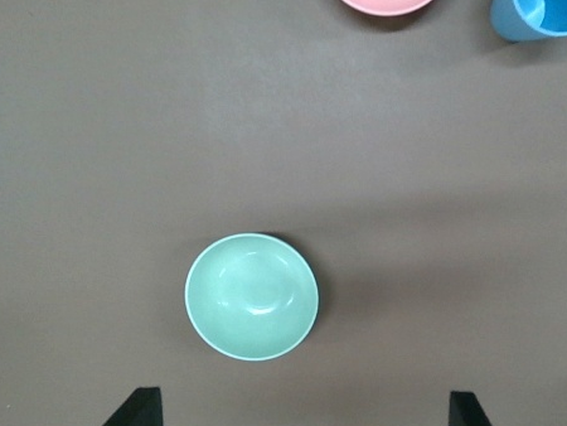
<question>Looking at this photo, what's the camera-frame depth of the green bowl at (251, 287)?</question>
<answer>0.539 meters</answer>
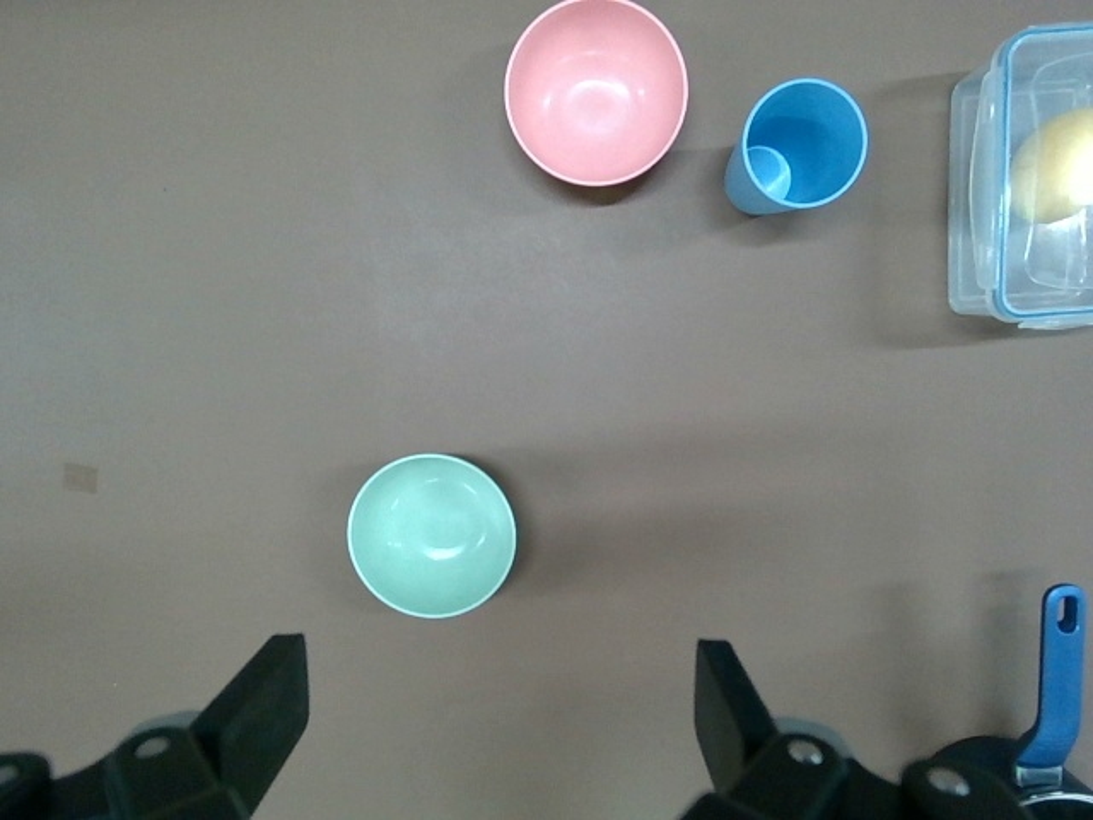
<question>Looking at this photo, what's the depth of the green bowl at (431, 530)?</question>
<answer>0.574 meters</answer>
